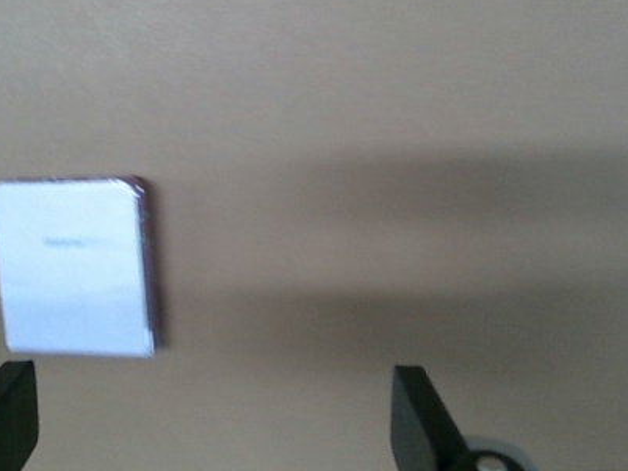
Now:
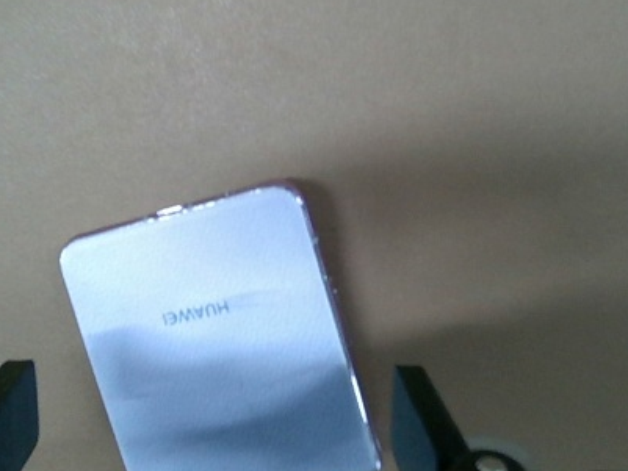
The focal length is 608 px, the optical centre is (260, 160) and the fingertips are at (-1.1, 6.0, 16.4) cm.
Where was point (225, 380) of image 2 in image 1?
[71, 284]
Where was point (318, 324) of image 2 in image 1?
[129, 264]
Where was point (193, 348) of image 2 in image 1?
[58, 263]
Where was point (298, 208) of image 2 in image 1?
[131, 197]
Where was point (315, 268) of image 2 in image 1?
[134, 233]
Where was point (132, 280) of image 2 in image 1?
[29, 215]
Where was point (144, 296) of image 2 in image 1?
[35, 226]
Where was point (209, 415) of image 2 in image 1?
[58, 301]
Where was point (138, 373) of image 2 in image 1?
[23, 270]
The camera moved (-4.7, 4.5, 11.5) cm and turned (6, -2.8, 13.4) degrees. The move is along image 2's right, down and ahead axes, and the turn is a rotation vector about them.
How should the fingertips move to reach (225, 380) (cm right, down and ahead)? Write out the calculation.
In image 1: (71, 284)
Lens distortion: small
Without the rotation = (71, 284) rotated by (-6, 2.8, -13.4) degrees = (139, 388)
Parallax in x = 139 − 225 = -86 px
Pixels from centre = 139 − 260 = -121 px
Depth = (focal length × move right − pixels from centre × move ahead) / parallax = (608 × (-4.7) − (-121) × 11.5) / (-86) = (-2857.6 − (-1391.5)) / (-86) = -1466.1 / (-86) = 17.0 cm
Right of the camera = (x − centre x) × depth / focal length = (225 − 260) × 17.0 / 608 = -1.0 cm
Down from the camera = (y − centre y) × depth / focal length = (380 − 160) × 17.0 / 608 = 6.2 cm
Offset = (right, down, depth) − fingertips = (-1.0, 6.2, 17.0) − (-1.1, 6.0, 16.4) = (0.1, 0.2, 0.6) cm
Is that point where the fingertips would close? maybe
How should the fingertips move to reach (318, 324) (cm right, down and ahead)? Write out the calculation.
In image 1: (129, 264)
Lens distortion: small
Without the rotation = (129, 264) rotated by (-6, 2.8, -13.4) degrees = (192, 354)
Parallax in x = 192 − 318 = -126 px
Pixels from centre = 192 − 260 = -68 px
Depth = (focal length × move right − pixels from centre × move ahead) / parallax = (608 × (-4.7) − (-68) × 11.5) / (-126) = (-2857.6 − (-782)) / (-126) = -2075.6 / (-126) = 16.5 cm
Right of the camera = (x − centre x) × depth / focal length = (318 − 260) × 16.5 / 608 = 1.6 cm
Down from the camera = (y − centre y) × depth / focal length = (324 − 160) × 16.5 / 608 = 4.5 cm
Offset = (right, down, depth) − fingertips = (1.6, 4.5, 16.5) − (-1.1, 6.0, 16.4) = (2.7, -1.5, 0.1) cm
Is that point where the fingertips would close? maybe
